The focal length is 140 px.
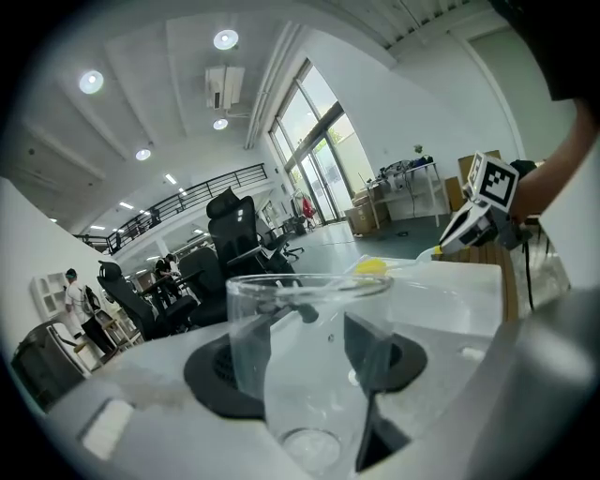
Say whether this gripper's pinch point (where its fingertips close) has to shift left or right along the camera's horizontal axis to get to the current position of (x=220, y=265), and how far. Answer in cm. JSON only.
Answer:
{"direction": "left", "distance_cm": 69.3}

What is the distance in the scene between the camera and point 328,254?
83.36 inches

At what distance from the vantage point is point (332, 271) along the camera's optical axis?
159.0 cm

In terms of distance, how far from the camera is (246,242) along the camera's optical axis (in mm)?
968

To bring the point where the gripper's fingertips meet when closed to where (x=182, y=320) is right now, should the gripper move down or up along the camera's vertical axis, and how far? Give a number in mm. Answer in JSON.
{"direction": "down", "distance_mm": 531}

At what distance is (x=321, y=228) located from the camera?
177.54 inches

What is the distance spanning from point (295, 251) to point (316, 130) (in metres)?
3.07

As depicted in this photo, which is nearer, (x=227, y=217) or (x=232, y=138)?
(x=227, y=217)

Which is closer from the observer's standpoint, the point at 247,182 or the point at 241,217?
the point at 241,217

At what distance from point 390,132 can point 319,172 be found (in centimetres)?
232.4

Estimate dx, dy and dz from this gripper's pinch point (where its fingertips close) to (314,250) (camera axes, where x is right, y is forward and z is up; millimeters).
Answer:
(163, 2487, -43)

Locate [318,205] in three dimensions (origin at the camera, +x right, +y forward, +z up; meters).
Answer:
(0.433, 4.589, 1.327)

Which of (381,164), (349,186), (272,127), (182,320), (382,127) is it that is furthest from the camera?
(272,127)

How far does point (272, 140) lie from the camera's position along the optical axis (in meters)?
4.63

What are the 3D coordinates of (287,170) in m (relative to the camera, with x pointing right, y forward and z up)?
(-0.671, 4.910, 2.835)

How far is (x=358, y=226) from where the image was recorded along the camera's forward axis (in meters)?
2.36

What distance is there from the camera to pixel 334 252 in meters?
2.12

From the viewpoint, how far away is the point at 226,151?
4731 millimetres

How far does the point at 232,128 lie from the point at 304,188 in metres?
4.11

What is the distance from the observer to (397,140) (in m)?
1.67

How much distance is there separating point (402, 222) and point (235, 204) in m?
2.32

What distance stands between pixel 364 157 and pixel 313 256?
7.555ft

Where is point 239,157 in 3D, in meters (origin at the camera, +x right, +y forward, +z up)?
(-2.756, 5.070, 3.686)

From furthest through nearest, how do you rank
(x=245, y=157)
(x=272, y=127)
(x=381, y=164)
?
1. (x=245, y=157)
2. (x=272, y=127)
3. (x=381, y=164)

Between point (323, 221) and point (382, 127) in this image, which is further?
point (323, 221)

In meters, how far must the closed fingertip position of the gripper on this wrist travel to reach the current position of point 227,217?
1.13

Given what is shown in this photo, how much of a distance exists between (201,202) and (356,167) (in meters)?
5.33
